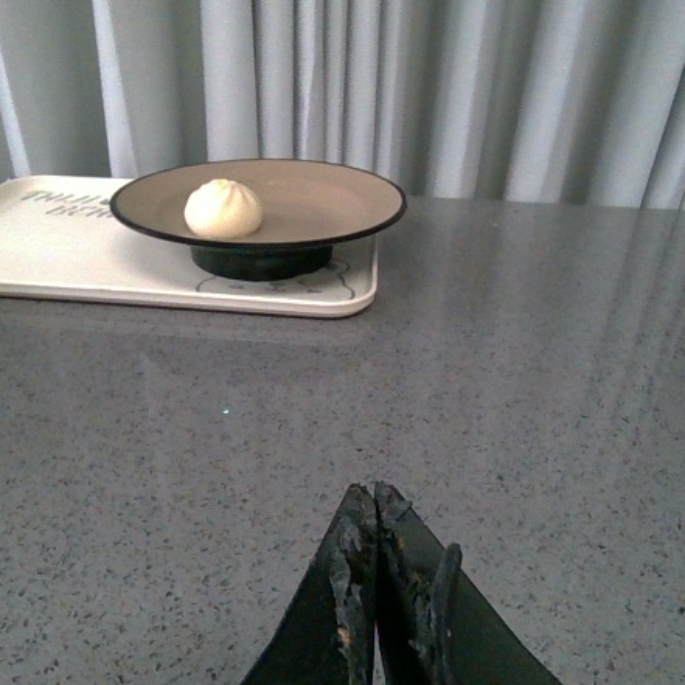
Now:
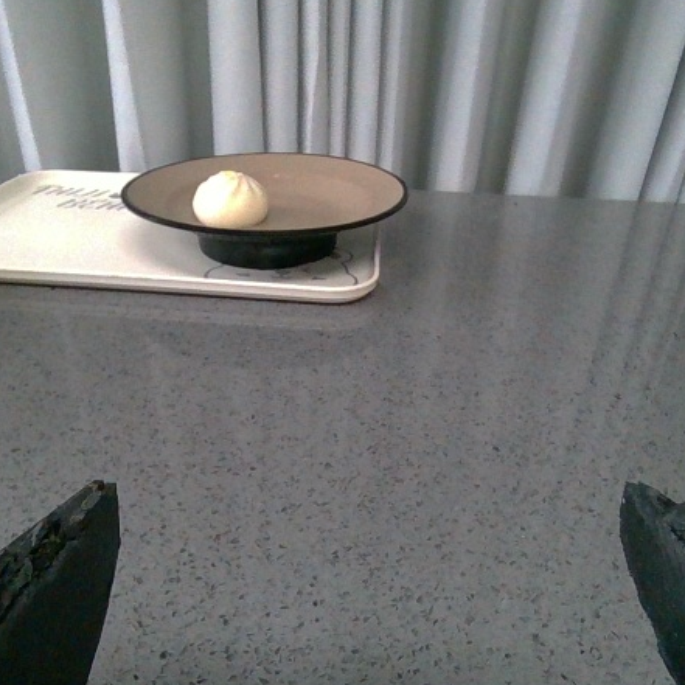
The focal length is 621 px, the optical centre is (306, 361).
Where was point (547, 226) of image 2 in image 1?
[548, 234]
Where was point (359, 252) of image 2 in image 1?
[356, 263]
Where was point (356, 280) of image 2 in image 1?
[353, 293]
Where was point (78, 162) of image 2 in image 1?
[68, 166]
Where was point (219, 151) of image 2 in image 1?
[213, 156]
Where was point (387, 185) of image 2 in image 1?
[385, 194]
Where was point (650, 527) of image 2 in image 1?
on the gripper
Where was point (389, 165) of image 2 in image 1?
[386, 170]
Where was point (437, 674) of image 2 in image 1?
out of view
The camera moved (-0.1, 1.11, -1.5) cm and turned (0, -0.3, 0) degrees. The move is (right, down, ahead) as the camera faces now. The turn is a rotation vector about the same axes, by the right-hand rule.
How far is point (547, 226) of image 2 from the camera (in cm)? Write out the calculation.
Same point in image 1: (548, 234)
Lens distortion: small
With the camera's turn undone = (548, 234) rotated by (0, 0.3, 0) degrees = (552, 234)
Parallax in y = 234 - 226 = 8 px, too small to triangulate
Estimated depth ≈ 59.9 cm
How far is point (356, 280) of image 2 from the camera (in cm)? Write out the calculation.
Same point in image 1: (353, 293)
Lens distortion: small
With the camera's turn undone = (353, 293) rotated by (0, 0.3, 0) degrees = (356, 293)
Parallax in y = 293 - 280 = 13 px
Pixels from centre = 293 - 361 = -68 px
Depth = (focal length * move down - pixels from centre * move ahead) / parallax = (621 * 1.11 - (-68) * (-1.5)) / 13 = (689.31 - 102) / 13 = 587.31 / 13 = 45.2 cm
